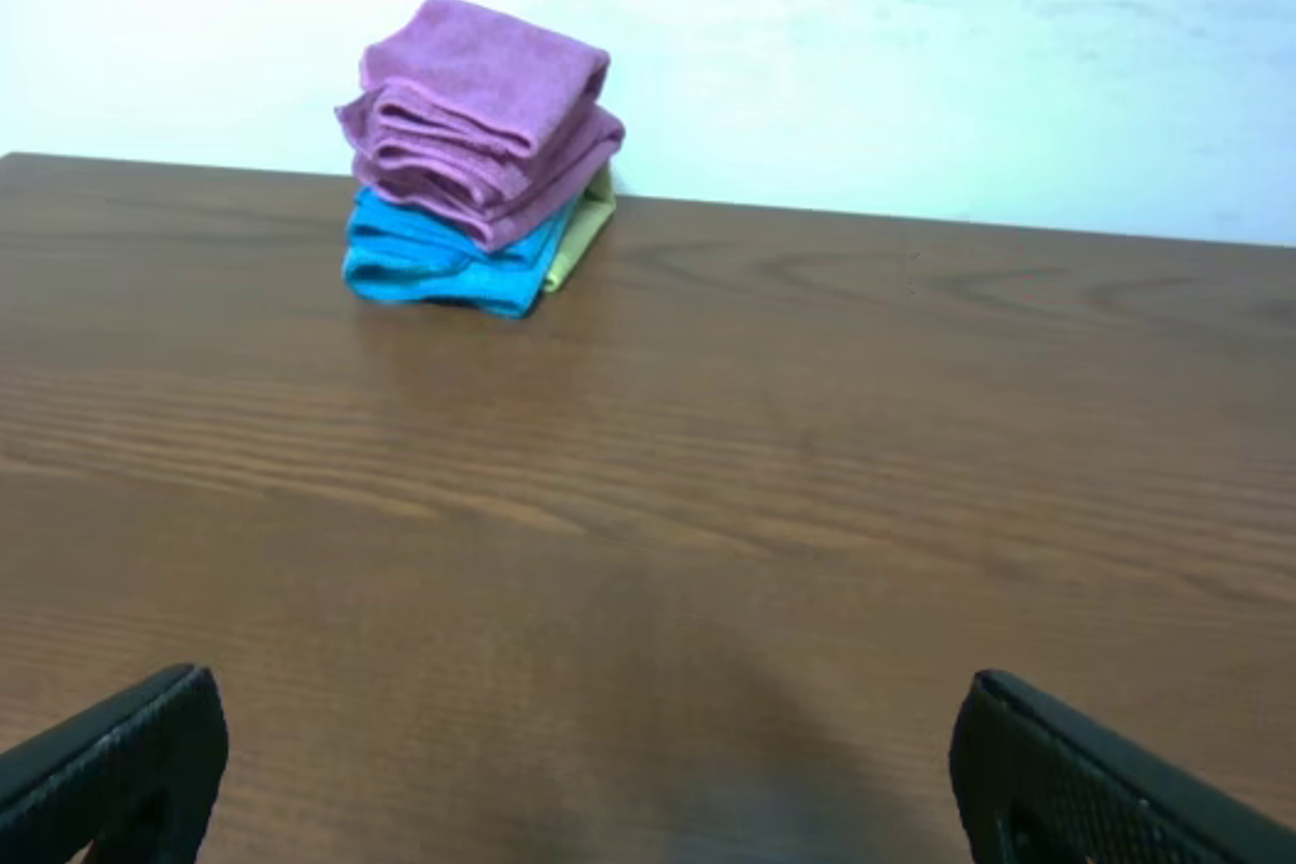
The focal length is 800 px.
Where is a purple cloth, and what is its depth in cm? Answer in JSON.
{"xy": [482, 131], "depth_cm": 40.4}
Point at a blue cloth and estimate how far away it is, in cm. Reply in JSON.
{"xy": [416, 263], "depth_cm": 45.2}
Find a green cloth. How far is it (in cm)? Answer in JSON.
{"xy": [590, 219], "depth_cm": 54.1}
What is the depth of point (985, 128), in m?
0.567
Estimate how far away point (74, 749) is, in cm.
7.0
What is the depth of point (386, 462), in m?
0.360
